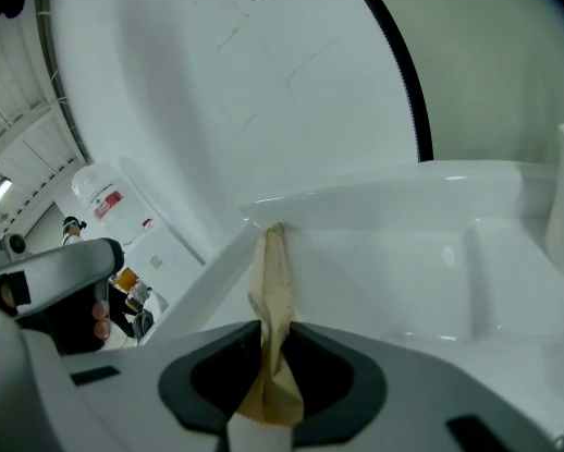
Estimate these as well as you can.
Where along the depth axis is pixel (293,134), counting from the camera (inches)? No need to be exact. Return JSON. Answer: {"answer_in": 7}
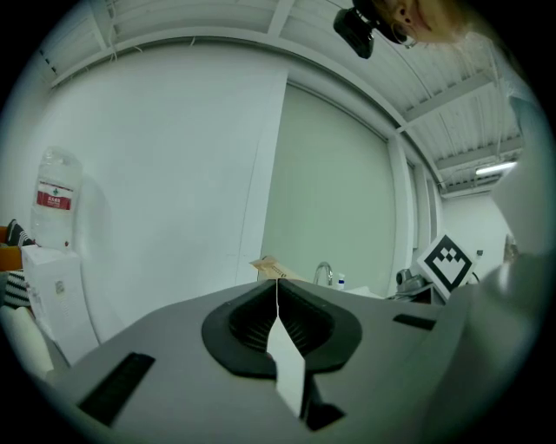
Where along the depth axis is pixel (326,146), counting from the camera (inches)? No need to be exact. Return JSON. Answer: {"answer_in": 37}
